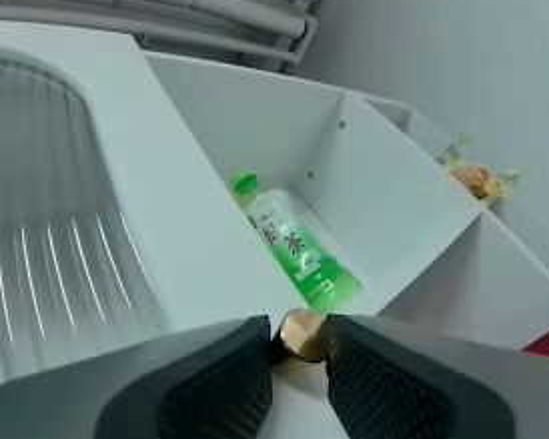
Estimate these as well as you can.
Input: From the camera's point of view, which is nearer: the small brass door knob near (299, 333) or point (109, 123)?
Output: The small brass door knob near (299, 333)
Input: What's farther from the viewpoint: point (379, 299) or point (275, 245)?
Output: Point (275, 245)
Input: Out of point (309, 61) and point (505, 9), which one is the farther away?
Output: Point (309, 61)
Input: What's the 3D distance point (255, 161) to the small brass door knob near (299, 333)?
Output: Approx. 0.439 m
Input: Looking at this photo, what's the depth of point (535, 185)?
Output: Approx. 0.750 m
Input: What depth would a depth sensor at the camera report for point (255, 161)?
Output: Approx. 0.524 m
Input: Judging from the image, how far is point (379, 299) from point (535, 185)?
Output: Approx. 0.939 m
